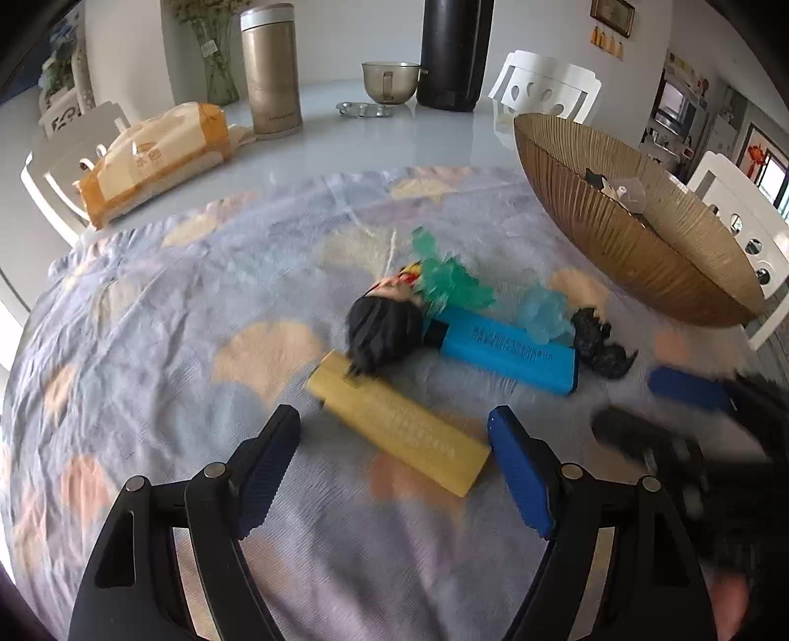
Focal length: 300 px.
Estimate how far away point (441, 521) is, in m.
0.098
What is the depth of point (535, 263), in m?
0.182
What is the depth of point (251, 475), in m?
0.072
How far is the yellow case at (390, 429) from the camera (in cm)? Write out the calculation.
Real size ≈ 2.2 cm
Edge pixels: (380, 447), (410, 400)
Size in pixels = √((410 - 380)² + (447 - 400)²) = 56 px
Distance = focal length · real size / size in pixels = 300 · 2.2 / 56 = 11.8 cm
